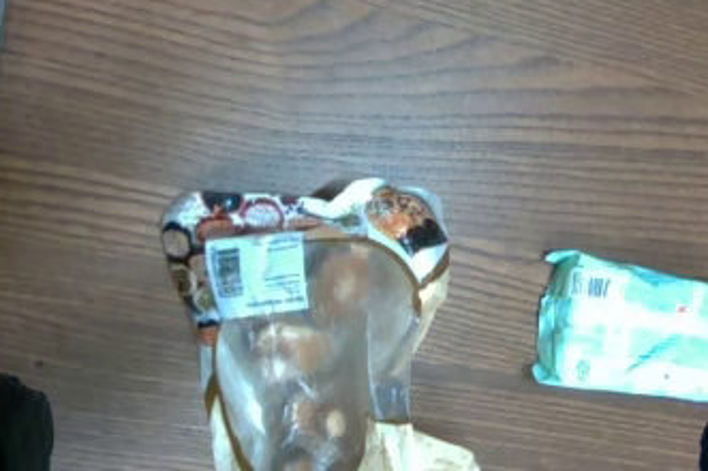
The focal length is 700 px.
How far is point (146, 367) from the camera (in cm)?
35.3
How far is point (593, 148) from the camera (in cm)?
42.8
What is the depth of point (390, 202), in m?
0.37
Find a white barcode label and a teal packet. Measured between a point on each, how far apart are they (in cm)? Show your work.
White barcode label: at (255, 266), depth ≈ 34.0 cm
Teal packet: at (636, 324), depth ≈ 39.5 cm
Offset across the image ≈ 21.2 cm
Depth offset = 39.5 - 34.0 = 5.5 cm
Distance = √(offset across the image² + depth offset²) = √(21.2² + 5.5²) = 21.9 cm
